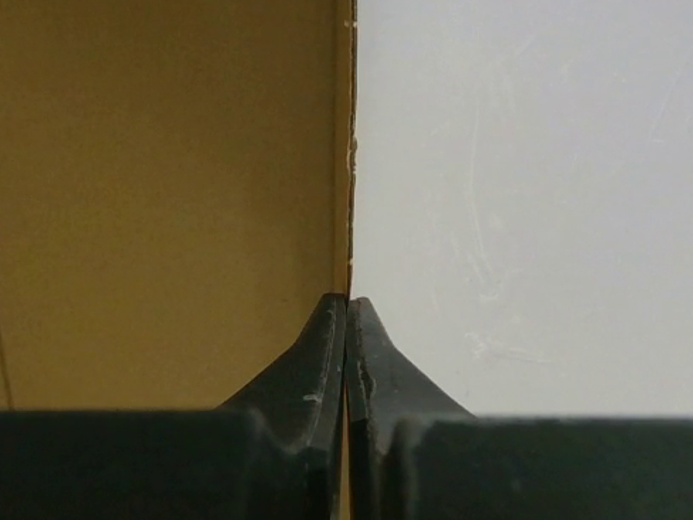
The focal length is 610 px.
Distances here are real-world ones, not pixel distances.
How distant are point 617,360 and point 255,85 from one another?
1.569 feet

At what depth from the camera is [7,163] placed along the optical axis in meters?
0.184

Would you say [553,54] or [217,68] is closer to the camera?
[217,68]

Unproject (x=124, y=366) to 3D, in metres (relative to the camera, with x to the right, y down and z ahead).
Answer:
(-0.068, 0.032, 0.188)

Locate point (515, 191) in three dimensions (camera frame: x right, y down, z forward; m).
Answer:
(0.150, -0.061, 0.544)

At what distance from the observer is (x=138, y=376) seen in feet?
0.616

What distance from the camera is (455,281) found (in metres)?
0.570

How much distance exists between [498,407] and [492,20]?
13.84 inches

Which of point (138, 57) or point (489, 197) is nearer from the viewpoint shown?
point (138, 57)

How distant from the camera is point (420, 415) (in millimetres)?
79

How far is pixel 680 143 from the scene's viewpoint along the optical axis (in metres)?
0.500

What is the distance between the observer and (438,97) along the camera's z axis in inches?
21.66

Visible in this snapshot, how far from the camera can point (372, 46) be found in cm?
55.9

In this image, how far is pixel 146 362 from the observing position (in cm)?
18.7

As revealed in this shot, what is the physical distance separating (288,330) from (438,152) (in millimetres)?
413

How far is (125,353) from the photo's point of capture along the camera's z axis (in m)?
0.188

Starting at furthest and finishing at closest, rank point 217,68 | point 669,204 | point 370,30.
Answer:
1. point 370,30
2. point 669,204
3. point 217,68

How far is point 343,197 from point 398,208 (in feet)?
1.360

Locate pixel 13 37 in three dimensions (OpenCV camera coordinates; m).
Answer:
(-0.096, -0.064, 0.173)

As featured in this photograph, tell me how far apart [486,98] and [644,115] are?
131mm

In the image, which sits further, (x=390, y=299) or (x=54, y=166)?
(x=390, y=299)

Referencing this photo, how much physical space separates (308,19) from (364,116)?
0.421 metres

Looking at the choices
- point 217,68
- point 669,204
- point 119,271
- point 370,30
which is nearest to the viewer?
point 217,68
